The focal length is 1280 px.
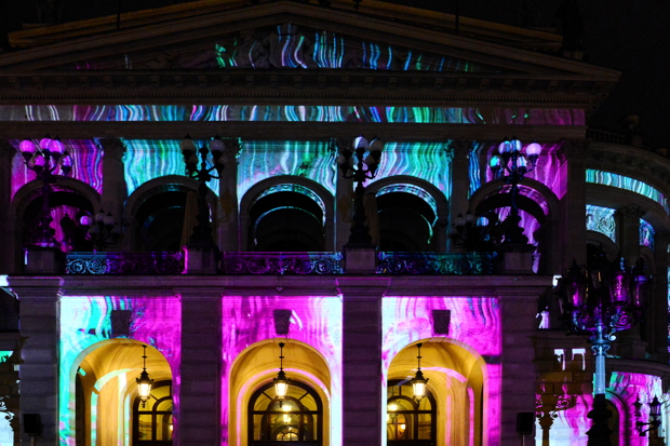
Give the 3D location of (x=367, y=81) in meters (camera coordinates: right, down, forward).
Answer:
(1.21, -5.20, 47.06)

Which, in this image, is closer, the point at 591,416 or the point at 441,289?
the point at 591,416

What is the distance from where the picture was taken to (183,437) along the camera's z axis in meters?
34.5

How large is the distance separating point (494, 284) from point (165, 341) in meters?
9.37

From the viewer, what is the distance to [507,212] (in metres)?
51.4

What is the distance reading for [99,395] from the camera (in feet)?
130

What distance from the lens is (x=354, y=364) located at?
3518 centimetres

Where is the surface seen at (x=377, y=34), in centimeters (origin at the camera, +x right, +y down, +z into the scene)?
(157, -695, 4714)

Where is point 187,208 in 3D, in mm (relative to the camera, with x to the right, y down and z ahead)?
(-4944, -472, 42661)

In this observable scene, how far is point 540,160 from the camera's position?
48.9 m

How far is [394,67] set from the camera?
156ft

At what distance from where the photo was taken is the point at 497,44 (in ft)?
154

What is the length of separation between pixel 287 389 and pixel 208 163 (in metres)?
9.95

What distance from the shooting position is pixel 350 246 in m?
35.6

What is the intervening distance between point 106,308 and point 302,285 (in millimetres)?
5583

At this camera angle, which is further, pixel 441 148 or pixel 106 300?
pixel 441 148

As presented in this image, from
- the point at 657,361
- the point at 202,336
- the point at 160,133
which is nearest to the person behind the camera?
the point at 202,336

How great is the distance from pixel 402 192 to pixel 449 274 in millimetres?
13871

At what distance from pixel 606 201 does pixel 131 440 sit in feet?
79.9

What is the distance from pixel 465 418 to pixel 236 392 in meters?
7.22

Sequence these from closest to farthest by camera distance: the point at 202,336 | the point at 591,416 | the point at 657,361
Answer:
the point at 591,416 → the point at 202,336 → the point at 657,361

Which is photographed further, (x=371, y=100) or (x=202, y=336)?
(x=371, y=100)

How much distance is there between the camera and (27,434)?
34.8 metres
